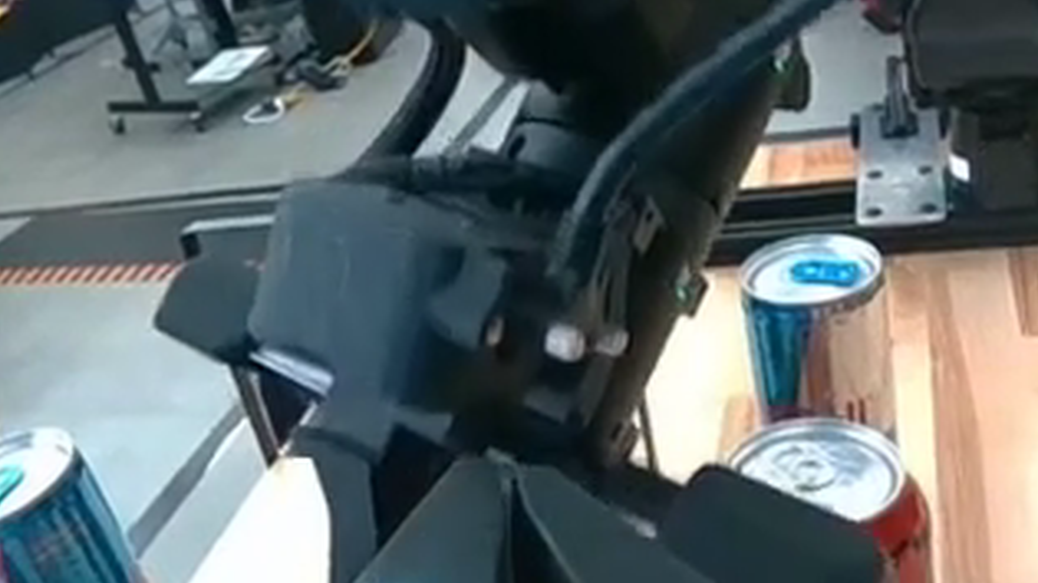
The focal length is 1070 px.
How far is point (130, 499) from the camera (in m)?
2.182
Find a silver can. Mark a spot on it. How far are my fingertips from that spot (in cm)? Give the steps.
Where the fingertips would meet: pixel (507, 509), depth ≈ 11.0 cm
Silver can: pixel (812, 278), depth ≈ 40.2 cm
Forward = object depth − fingertip depth = 40.2 − 11.0 = 29.2 cm
Right of the fingertips ≈ 14.3 cm
Down from the fingertips ≈ -3.6 cm
Straight-line distance = √(forward² + right² + down²) = √(29.2² + 14.3² + (-3.6)²) = 32.7 cm
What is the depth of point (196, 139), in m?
4.101
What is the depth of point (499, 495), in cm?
9.6
